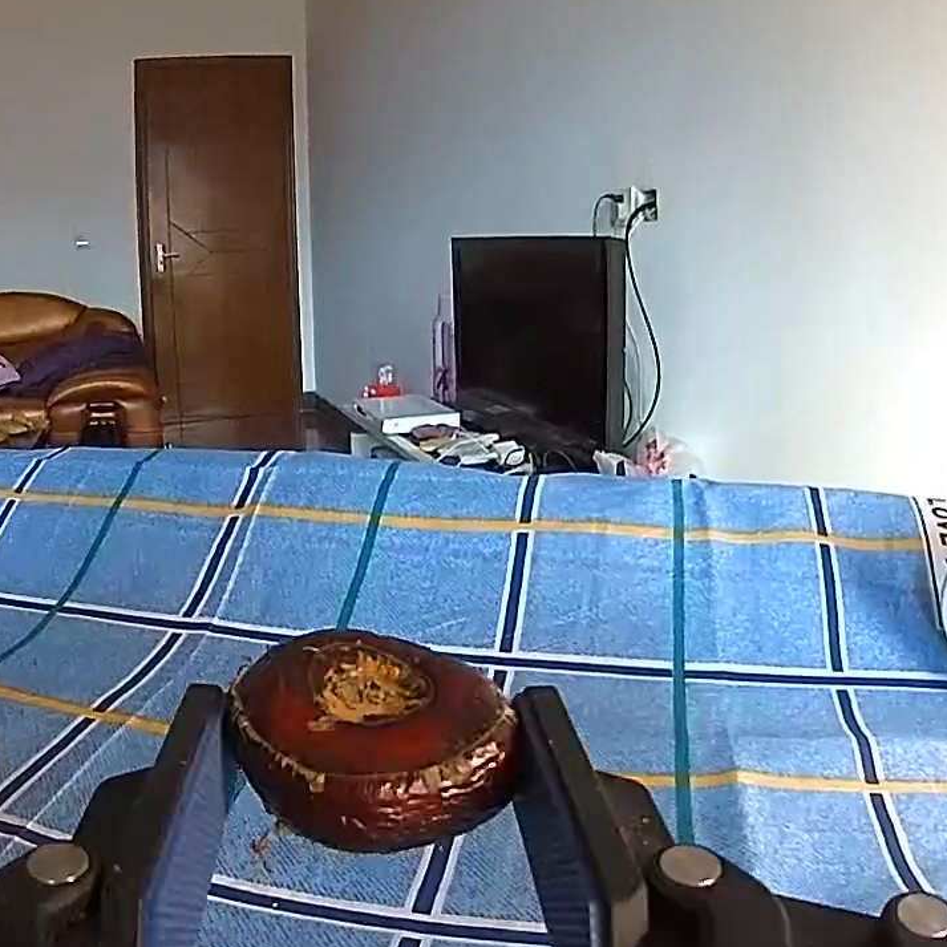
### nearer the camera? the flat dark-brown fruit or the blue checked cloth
the flat dark-brown fruit

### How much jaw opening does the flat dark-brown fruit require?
3.7 centimeters

